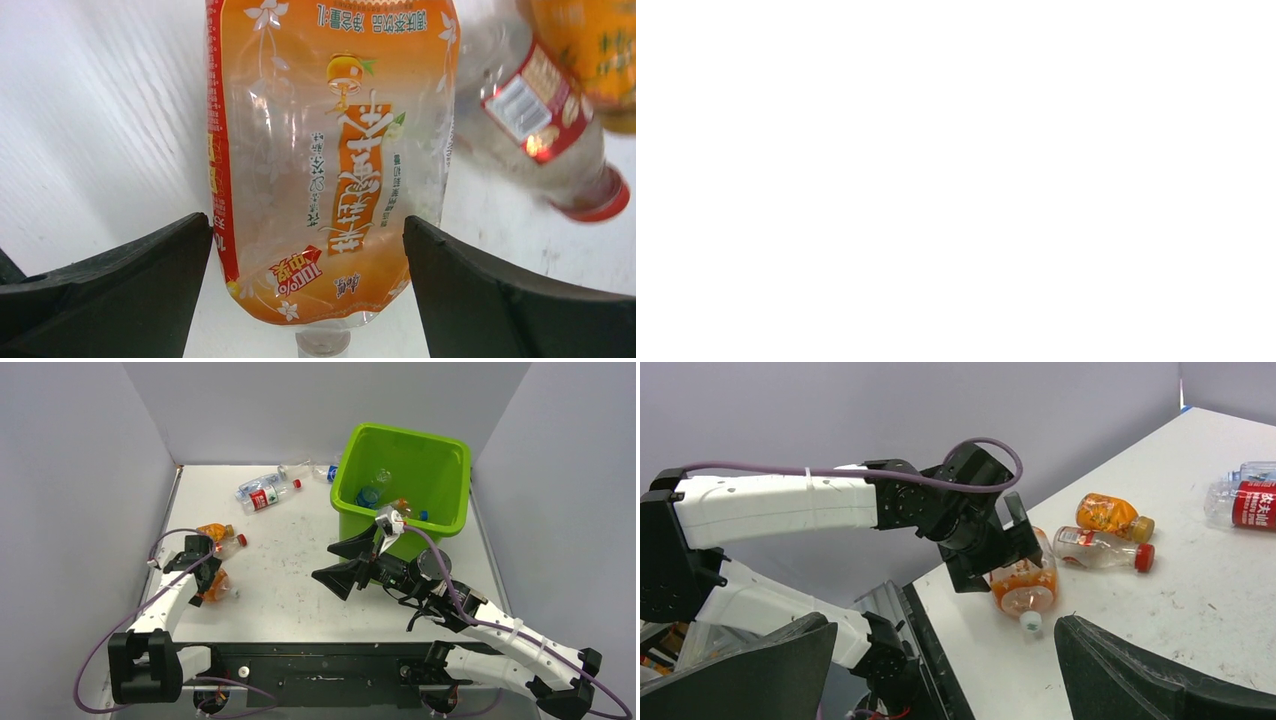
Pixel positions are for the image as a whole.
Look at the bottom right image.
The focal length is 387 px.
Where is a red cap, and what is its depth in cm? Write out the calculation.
Pixel: (1144, 557)
Edges: (1141, 572), (1148, 544)
Size in the image = √((1148 - 1141)² + (572 - 544)²) = 29 px
Physical size ≈ 4.2 cm
Distance from the camera = focal length × physical size / size in the image = 387 × 4.2 / 29 = 56.0 cm
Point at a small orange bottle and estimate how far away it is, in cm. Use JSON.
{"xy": [1113, 515], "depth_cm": 61.6}
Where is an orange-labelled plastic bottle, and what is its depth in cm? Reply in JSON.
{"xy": [1020, 588], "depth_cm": 58.2}
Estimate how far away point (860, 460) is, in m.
0.671
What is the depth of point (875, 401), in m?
0.628
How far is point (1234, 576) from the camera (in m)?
0.514
